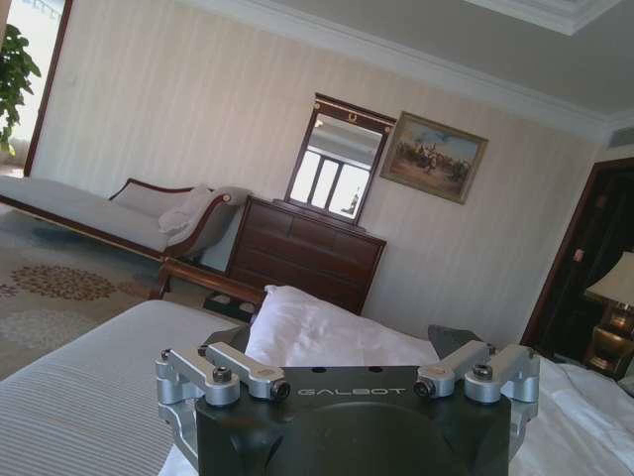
Point (276, 88) appears at a camera distance of 3.48 m.
The camera sees point (286, 34) at a depth of 3.43 m.
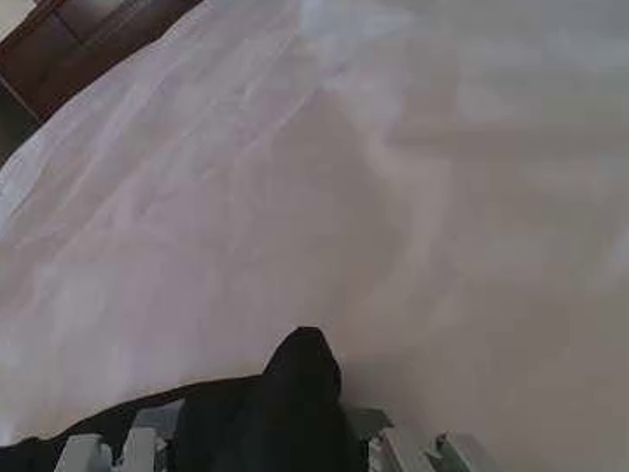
Point (110, 4) appears at a camera distance of 2.67 m.
The camera sees point (572, 233) at a depth of 0.22 m.
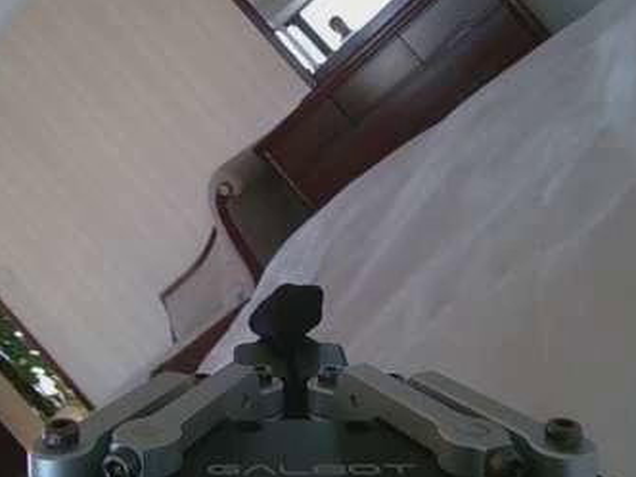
Point (18, 100) appears at a camera distance of 3.90 m.
The camera sees point (249, 22) at a depth of 3.41 m.
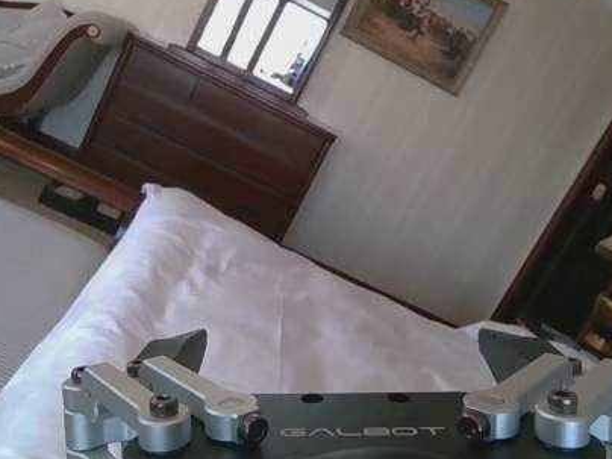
Point (544, 240) appears at a camera distance of 3.75 m.
The camera sees point (105, 56) at a depth of 3.23 m.
